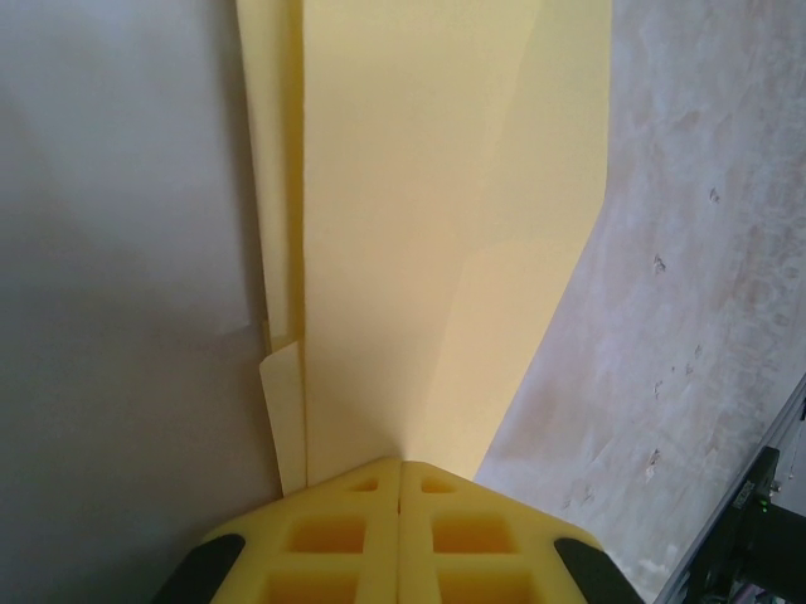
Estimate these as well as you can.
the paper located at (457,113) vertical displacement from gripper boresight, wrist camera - up by 6.4 cm
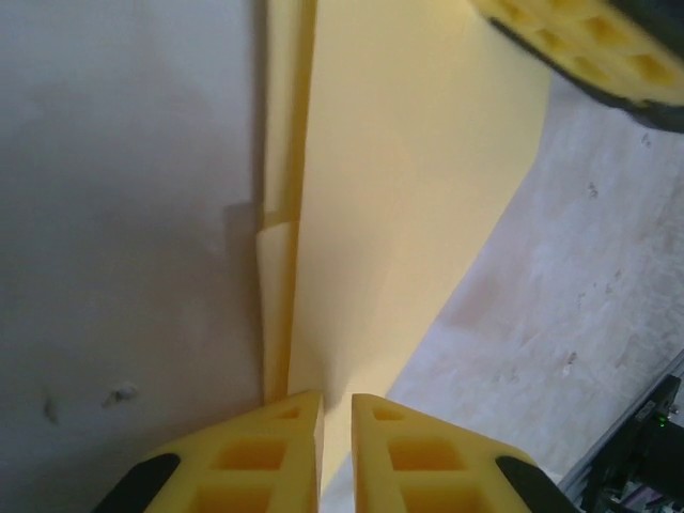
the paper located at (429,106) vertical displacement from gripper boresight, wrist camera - up by 6.2 cm
